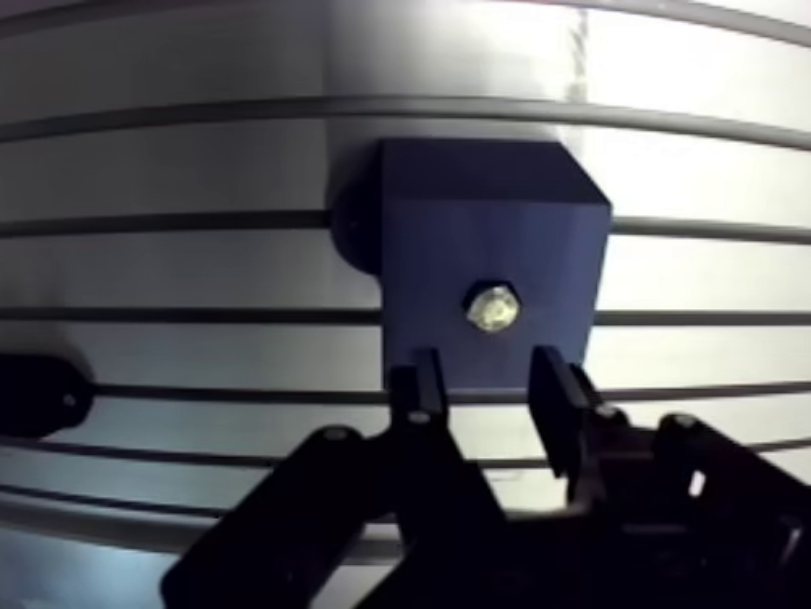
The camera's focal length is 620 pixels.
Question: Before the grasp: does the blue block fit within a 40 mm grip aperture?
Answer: no

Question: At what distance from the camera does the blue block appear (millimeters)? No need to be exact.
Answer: about 189 mm

